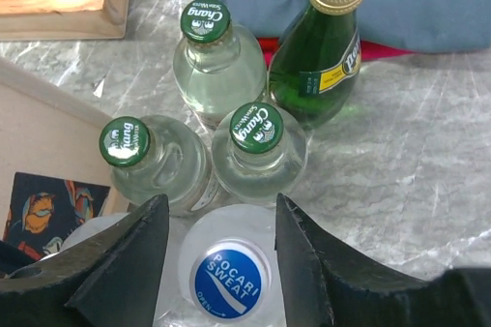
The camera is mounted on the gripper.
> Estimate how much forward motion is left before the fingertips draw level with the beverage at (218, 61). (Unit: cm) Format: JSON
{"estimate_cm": 10.7}
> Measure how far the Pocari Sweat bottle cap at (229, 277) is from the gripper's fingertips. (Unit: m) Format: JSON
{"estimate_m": 0.027}
